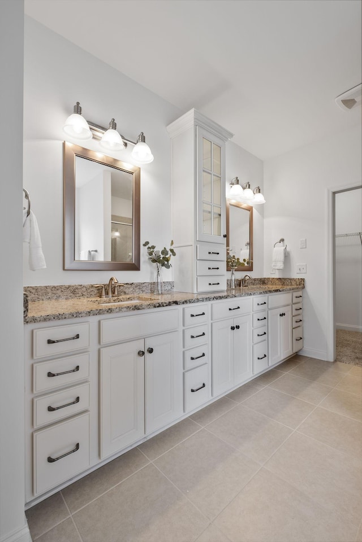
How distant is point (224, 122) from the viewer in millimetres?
2818

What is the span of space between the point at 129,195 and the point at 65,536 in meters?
2.05

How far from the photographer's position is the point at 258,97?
2.42 metres

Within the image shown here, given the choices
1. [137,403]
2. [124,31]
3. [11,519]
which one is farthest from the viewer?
[124,31]

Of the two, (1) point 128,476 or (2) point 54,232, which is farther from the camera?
(2) point 54,232

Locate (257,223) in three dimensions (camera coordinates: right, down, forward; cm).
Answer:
(106, -66, 355)

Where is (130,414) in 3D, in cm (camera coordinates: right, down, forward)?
(-29, 82, 145)

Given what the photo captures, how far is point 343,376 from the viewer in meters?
2.59

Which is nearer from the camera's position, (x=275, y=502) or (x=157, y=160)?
(x=275, y=502)

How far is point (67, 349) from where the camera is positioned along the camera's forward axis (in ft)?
3.96

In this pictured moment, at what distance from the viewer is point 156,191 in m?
2.36

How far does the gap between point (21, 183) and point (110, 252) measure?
1.01 metres

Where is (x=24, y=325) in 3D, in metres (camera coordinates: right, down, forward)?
(-0.67, 0.23, 1.08)

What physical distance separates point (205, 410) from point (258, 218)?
2.59 m

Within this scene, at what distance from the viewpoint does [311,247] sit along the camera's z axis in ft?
10.5

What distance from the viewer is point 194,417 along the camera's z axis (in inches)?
74.2

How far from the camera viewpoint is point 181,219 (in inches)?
94.0

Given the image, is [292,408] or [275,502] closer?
[275,502]

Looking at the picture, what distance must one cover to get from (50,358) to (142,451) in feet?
2.83

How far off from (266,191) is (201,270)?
2044mm

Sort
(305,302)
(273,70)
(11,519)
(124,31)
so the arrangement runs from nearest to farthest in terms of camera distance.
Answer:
(11,519) < (124,31) < (273,70) < (305,302)

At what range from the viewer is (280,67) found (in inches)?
81.2

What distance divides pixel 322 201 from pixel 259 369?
215 centimetres
